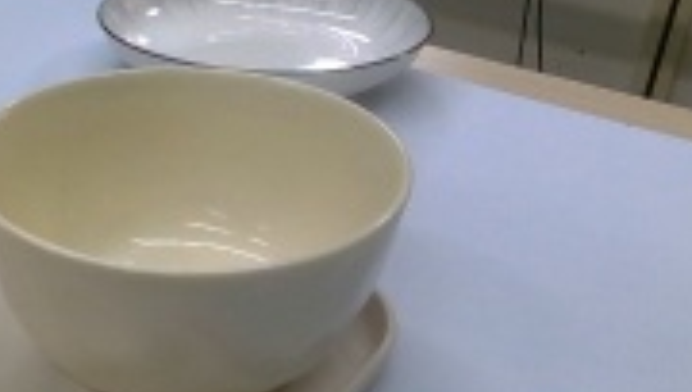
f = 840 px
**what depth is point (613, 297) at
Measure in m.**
0.298 meters

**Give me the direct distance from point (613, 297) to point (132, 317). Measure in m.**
0.178 meters

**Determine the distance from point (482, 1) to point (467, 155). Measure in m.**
1.259 meters

